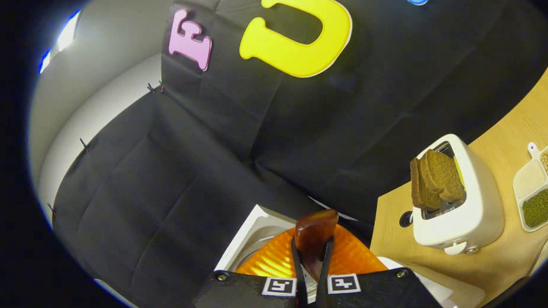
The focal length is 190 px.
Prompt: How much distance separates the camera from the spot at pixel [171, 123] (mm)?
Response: 806 millimetres

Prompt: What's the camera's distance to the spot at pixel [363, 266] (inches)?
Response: 3.0 inches

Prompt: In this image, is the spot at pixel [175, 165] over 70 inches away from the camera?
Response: No

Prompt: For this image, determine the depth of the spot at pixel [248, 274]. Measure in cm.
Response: 7.9 centimetres

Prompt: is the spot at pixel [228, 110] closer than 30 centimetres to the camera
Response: No

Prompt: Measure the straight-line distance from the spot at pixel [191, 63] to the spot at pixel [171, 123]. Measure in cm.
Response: 32.7 centimetres

